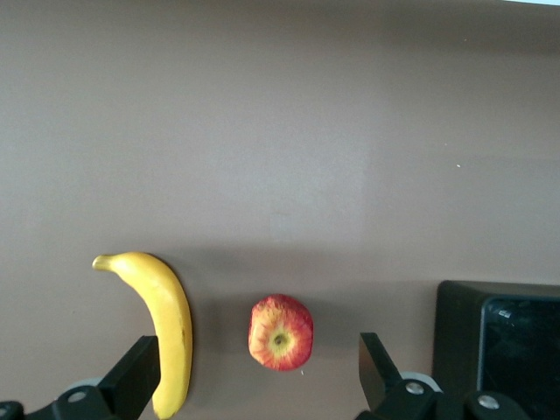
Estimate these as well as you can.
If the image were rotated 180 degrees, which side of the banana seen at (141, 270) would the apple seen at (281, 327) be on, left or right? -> left
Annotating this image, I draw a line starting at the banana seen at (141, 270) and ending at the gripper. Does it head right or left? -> right
